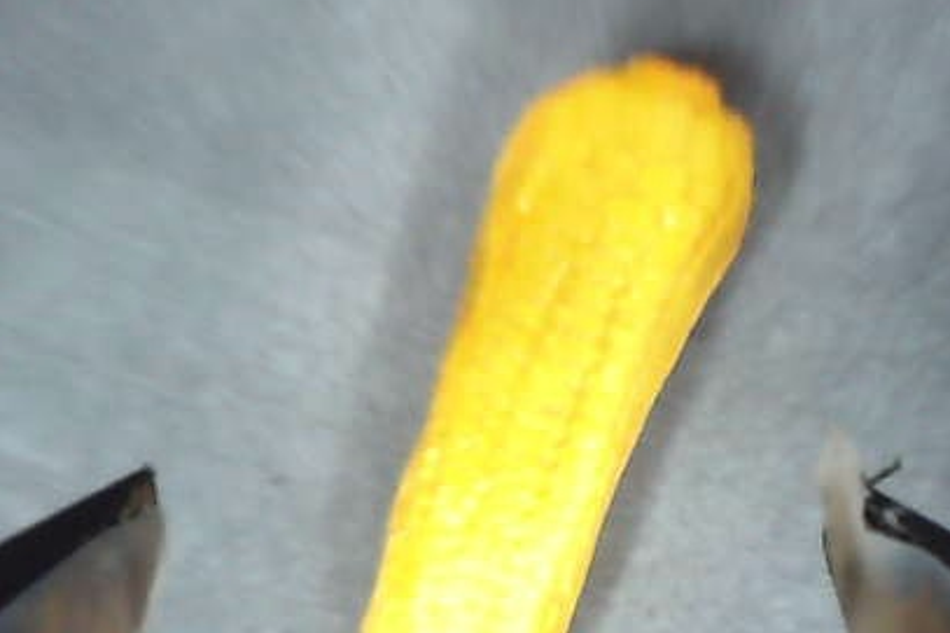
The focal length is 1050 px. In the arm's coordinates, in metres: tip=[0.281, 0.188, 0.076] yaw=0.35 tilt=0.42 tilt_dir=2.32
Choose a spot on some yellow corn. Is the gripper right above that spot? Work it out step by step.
Yellow corn: at (615, 218)
Going straight down, the gripper lands at: (532, 465)
Offset right in the image ≈ 0.012 m
Offset up in the image ≈ 0.039 m
Image right, in the arm's axes = (cos(yaw), sin(yaw)) = (cos(0.35), sin(0.35)) = (0.939, 0.343)
Image up, in the arm's axes = (-sin(yaw), cos(yaw)) = (-0.343, 0.939)
Move = offset right · image right + offset up · image up = 0.012 · (0.939, 0.343) + 0.039 · (-0.343, 0.939) = (-0.002, 0.041) m
Target = tip + move = (0.281, 0.188) + (-0.002, 0.041) = (0.279, 0.229) m
Length of the move = √((-0.002)² + 0.041²) = 0.041 m
Lined up (within 0.02 m)? 0.041 ≥ 0.02, so no
